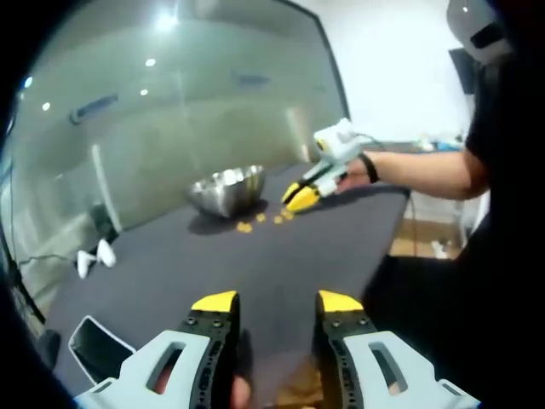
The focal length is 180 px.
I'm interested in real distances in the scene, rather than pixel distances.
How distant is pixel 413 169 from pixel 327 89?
123.3cm

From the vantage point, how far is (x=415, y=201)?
124.3 cm

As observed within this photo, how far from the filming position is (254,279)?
0.199m

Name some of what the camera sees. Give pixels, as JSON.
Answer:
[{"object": "black band", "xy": [367, 166]}]

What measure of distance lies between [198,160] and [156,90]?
14.90 inches

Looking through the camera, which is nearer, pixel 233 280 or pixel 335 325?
pixel 335 325

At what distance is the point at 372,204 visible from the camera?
12.38 inches

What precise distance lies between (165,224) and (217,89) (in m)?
0.636

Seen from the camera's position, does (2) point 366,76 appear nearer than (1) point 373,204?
No

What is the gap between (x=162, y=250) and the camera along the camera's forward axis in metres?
0.309

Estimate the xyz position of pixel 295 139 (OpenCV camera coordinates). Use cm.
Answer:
(10.2, -40.9, 103.5)

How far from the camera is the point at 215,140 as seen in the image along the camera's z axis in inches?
28.50

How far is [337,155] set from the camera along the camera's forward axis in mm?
314

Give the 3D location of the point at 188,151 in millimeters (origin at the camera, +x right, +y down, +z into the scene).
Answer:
(-373, -231, 656)

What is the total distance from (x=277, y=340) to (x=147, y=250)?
36.3 cm

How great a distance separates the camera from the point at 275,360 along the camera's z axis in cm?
10.1

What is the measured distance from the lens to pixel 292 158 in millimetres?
1036

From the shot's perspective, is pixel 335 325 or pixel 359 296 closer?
pixel 335 325
